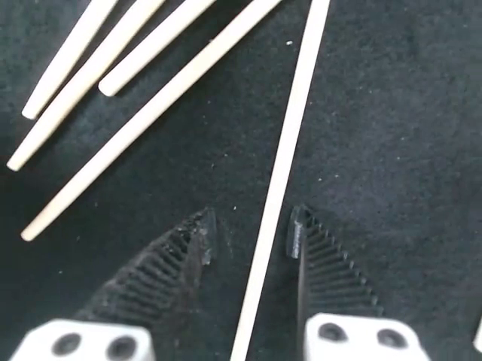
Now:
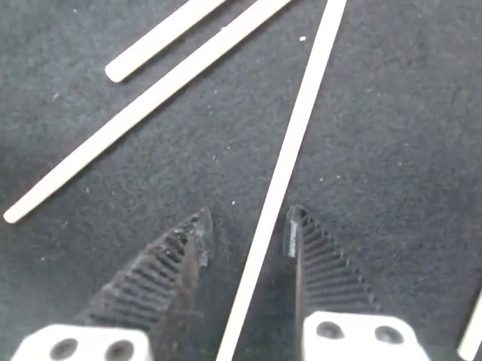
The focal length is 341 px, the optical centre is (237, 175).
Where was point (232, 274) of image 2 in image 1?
[239, 277]
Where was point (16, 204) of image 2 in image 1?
[31, 223]
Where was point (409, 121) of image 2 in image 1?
[404, 115]
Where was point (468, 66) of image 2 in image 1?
[461, 55]
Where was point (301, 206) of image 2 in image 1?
[305, 207]
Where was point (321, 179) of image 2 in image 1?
[319, 179]
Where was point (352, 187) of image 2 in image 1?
[351, 185]
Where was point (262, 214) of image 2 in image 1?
[264, 217]
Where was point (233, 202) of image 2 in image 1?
[234, 208]
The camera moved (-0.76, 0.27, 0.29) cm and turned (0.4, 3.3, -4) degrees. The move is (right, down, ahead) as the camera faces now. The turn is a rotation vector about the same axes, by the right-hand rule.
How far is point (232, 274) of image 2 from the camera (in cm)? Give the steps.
In image 1: (239, 277)
Lens distortion: small
Without the rotation = (239, 277) rotated by (-0.4, -3.3, 4) degrees = (212, 279)
Parallax in x = 212 - 232 = -20 px
Pixels from centre = 212 - 237 = -25 px
Depth = (focal length × move right - pixels from centre × move ahead) / parallax = (341 × (-0.76) - (-25) × 0.29) / (-20) = (-259.16 - (-7.25)) / (-20) = -251.91 / (-20) = 12.6 cm
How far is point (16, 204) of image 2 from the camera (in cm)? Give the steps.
In image 1: (31, 223)
Lens distortion: small
Without the rotation = (31, 223) rotated by (-0.4, -3.3, 4) degrees = (0, 212)
Parallax in x = 0 - 16 = -16 px
Pixels from centre = 0 - 237 = -237 px
Depth = (focal length × move right - pixels from centre × move ahead) / parallax = (341 × (-0.76) - (-237) × 0.29) / (-16) = (-259.16 - (-68.73)) / (-16) = -190.43 / (-16) = 11.9 cm
